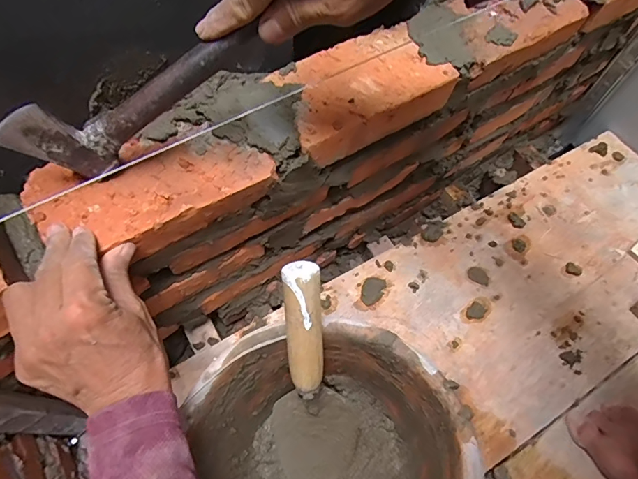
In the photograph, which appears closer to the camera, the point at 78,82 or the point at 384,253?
the point at 78,82

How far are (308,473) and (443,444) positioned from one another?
157 mm

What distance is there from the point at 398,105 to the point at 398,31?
9.9 centimetres

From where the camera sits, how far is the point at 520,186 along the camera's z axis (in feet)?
2.290

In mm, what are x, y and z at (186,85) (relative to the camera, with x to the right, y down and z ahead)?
(-92, -107, 291)

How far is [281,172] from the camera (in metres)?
0.381

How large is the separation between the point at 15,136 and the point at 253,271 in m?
0.295

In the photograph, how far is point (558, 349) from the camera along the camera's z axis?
56.9cm

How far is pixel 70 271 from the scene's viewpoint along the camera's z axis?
0.902 ft

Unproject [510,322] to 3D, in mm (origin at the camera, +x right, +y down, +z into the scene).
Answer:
(268, 117, 587)

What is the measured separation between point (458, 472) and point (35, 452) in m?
0.438

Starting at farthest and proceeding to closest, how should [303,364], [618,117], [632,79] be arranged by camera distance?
[618,117] → [632,79] → [303,364]

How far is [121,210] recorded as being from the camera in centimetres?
33.3

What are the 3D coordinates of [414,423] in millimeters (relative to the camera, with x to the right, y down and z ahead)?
(96, 186, 424)

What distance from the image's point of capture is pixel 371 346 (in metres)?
0.406

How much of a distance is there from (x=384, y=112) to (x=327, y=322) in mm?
208

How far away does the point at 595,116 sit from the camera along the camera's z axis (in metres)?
0.775

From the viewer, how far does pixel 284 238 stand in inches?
19.97

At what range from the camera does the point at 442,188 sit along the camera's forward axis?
0.685 m

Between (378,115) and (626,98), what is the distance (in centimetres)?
59.6

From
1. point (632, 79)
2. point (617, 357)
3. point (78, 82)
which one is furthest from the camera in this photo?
point (632, 79)

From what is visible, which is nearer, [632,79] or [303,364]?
[303,364]

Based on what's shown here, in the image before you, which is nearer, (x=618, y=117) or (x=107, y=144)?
(x=107, y=144)
